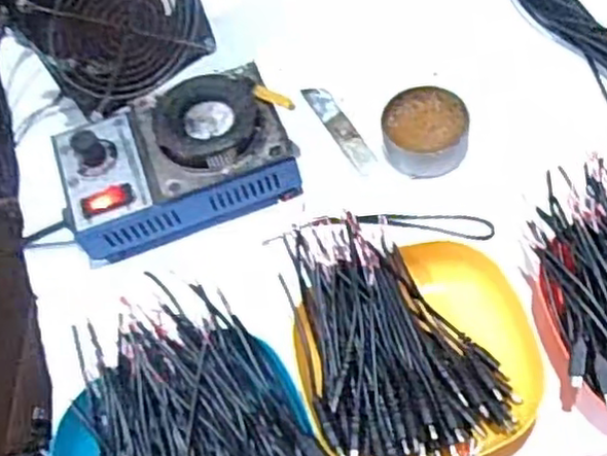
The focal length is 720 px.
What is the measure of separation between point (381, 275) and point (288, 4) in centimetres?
30.1

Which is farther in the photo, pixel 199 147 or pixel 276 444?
pixel 199 147

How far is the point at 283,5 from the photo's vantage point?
24.95 inches

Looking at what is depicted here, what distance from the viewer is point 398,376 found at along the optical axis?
39.9 centimetres

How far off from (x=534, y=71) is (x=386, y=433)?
314mm

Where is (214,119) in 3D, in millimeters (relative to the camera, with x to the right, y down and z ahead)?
(-57, -71, 501)

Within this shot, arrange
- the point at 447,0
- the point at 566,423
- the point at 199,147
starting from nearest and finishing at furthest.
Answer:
the point at 566,423 < the point at 199,147 < the point at 447,0

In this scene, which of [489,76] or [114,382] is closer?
[114,382]

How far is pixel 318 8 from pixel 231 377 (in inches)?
13.60

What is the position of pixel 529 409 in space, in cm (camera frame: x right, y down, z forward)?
(13.2, 10.6, 40.2)

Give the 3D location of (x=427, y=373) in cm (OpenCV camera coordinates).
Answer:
(7.1, 8.3, 40.0)

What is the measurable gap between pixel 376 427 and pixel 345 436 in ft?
0.060

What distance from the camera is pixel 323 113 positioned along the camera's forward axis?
55.8cm

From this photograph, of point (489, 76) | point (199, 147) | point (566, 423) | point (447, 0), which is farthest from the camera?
point (447, 0)

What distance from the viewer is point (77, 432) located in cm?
42.8

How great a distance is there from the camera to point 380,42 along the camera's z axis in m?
0.598

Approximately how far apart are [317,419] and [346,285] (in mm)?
80

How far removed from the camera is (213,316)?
44.1 cm

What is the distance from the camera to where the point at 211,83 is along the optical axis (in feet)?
1.645

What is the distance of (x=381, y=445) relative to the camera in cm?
38.8

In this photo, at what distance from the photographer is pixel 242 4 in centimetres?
63.4

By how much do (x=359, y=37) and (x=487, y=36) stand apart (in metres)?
0.106

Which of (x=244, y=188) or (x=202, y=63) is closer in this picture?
(x=244, y=188)
